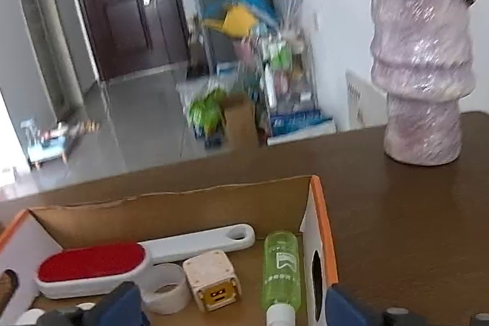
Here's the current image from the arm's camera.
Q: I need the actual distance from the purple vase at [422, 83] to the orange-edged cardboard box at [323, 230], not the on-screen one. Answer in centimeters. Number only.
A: 24.8
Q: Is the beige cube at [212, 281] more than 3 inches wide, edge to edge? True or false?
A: false
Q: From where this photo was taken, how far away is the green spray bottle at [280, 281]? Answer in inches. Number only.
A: 13.0
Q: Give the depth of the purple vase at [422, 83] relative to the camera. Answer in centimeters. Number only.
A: 43.1
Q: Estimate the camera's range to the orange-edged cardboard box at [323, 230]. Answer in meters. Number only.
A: 0.313
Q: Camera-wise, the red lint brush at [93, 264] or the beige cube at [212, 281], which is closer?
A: beige cube
